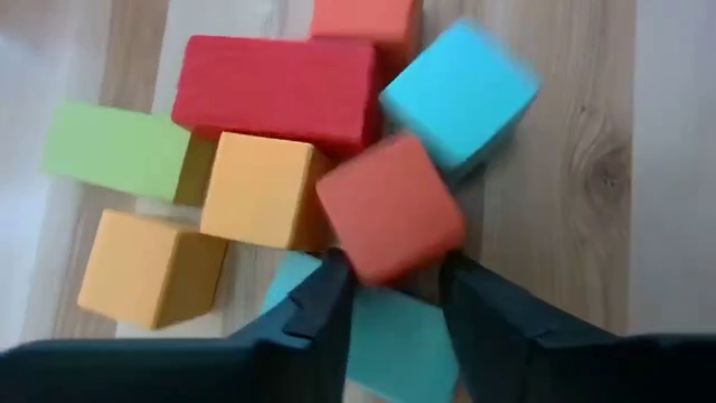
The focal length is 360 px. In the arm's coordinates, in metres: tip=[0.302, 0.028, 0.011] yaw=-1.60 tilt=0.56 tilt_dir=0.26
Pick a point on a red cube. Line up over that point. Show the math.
Red cube: at (392, 209)
Going straight down, the gripper lands at: (394, 267)
Offset right in the picture ≈ 0.003 m
Offset up in the picture ≈ 0.013 m
Picture right, in the arm's axes = (cos(yaw), sin(yaw)) = (cos(-1.60), sin(-1.60)) = (-0.029, -1.000)
Picture up, in the arm's axes = (-sin(yaw), cos(yaw)) = (1.000, -0.029)
Move = offset right × picture right + offset up × picture up = 0.003 × (-0.029, -1.000) + 0.013 × (1.000, -0.029) = (0.013, -0.003) m
Goal = tip + move = (0.302, 0.028) + (0.013, -0.003) = (0.315, 0.025) m
Distance to move = √(0.013² + (-0.003)²) = 0.013 m
Already lined up (within 0.02 m)? 0.013 < 0.02, so yes
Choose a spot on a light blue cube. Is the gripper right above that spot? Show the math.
Light blue cube: at (461, 95)
Going straight down, the gripper lands at: (394, 267)
Offset right in the picture ≈ 0.020 m
Offset up in the picture ≈ 0.041 m
Picture right, in the arm's axes = (cos(yaw), sin(yaw)) = (cos(-1.60), sin(-1.60)) = (-0.029, -1.000)
Picture up, in the arm's axes = (-sin(yaw), cos(yaw)) = (1.000, -0.029)
Move = offset right × picture right + offset up × picture up = 0.020 × (-0.029, -1.000) + 0.041 × (1.000, -0.029) = (0.040, -0.021) m
Goal = tip + move = (0.302, 0.028) + (0.040, -0.021) = (0.342, 0.007) m
Distance to move = √(0.040² + (-0.021)²) = 0.045 m
Lined up (within 0.02 m)? 0.045 ≥ 0.02, so no
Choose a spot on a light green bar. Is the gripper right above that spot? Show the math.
Light green bar: at (114, 150)
Going straight down, the gripper lands at: (394, 267)
Offset right in the picture ≈ -0.086 m
Offset up in the picture ≈ 0.037 m
Picture right, in the arm's axes = (cos(yaw), sin(yaw)) = (cos(-1.60), sin(-1.60)) = (-0.029, -1.000)
Picture up, in the arm's axes = (-sin(yaw), cos(yaw)) = (1.000, -0.029)
Move = offset right × picture right + offset up × picture up = -0.086 × (-0.029, -1.000) + 0.037 × (1.000, -0.029) = (0.039, 0.085) m
Goal = tip + move = (0.302, 0.028) + (0.039, 0.085) = (0.341, 0.113) m
Distance to move = √(0.039² + 0.085²) = 0.094 m
Lined up (within 0.02 m)? 0.094 ≥ 0.02, so no
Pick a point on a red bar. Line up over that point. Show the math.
Red bar: at (280, 88)
Going straight down, the gripper lands at: (394, 267)
Offset right in the picture ≈ -0.026 m
Offset up in the picture ≈ 0.046 m
Picture right, in the arm's axes = (cos(yaw), sin(yaw)) = (cos(-1.60), sin(-1.60)) = (-0.029, -1.000)
Picture up, in the arm's axes = (-sin(yaw), cos(yaw)) = (1.000, -0.029)
Move = offset right × picture right + offset up × picture up = -0.026 × (-0.029, -1.000) + 0.046 × (1.000, -0.029) = (0.047, 0.025) m
Goal = tip + move = (0.302, 0.028) + (0.047, 0.025) = (0.349, 0.053) m
Distance to move = √(0.047² + 0.025²) = 0.053 m
Already lined up (within 0.02 m)? 0.053 ≥ 0.02, so no
